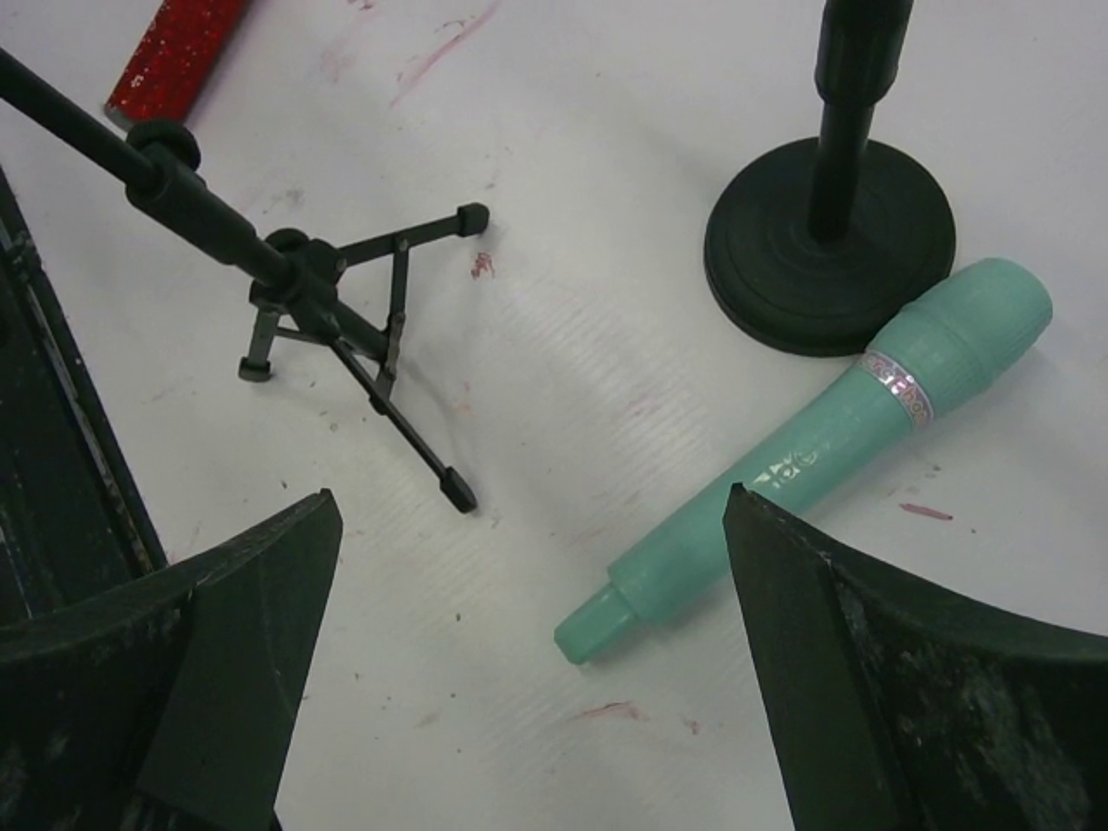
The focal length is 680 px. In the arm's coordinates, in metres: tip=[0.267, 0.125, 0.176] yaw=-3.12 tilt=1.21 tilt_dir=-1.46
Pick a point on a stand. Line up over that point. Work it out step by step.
Stand: pixel (833, 232)
Where the gripper would land: (624, 573)
Error right in the image ≈ 0.099 m
Error up in the image ≈ 0.143 m
Image right, in the arm's axes = (cos(yaw), sin(yaw)) = (cos(-3.12), sin(-3.12)) = (-1.000, -0.022)
Image up, in the arm's axes = (-sin(yaw), cos(yaw)) = (0.022, -1.000)
Move = error right × image right + error up × image up = 0.099 × (-1.000, -0.022) + 0.143 × (0.022, -1.000) = (-0.096, -0.145) m
New position = tip + move = (0.267, 0.125) + (-0.096, -0.145) = (0.171, -0.020) m
Distance to move = √((-0.096)² + (-0.145)²) = 0.174 m
Already lined up (within 0.02 m)? 0.174 ≥ 0.02, so no
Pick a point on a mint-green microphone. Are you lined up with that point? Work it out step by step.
Mint-green microphone: pixel (953, 341)
Where the gripper would land: (624, 573)
Error right in the image ≈ 0.131 m
Error up in the image ≈ 0.078 m
Image right, in the arm's axes = (cos(yaw), sin(yaw)) = (cos(-3.12), sin(-3.12)) = (-1.000, -0.022)
Image up, in the arm's axes = (-sin(yaw), cos(yaw)) = (0.022, -1.000)
Move = error right × image right + error up × image up = 0.131 × (-1.000, -0.022) + 0.078 × (0.022, -1.000) = (-0.129, -0.081) m
New position = tip + move = (0.267, 0.125) + (-0.129, -0.081) = (0.138, 0.044) m
Distance to move = √((-0.129)² + (-0.081)²) = 0.152 m
Lined up (within 0.02 m)? 0.152 ≥ 0.02, so no
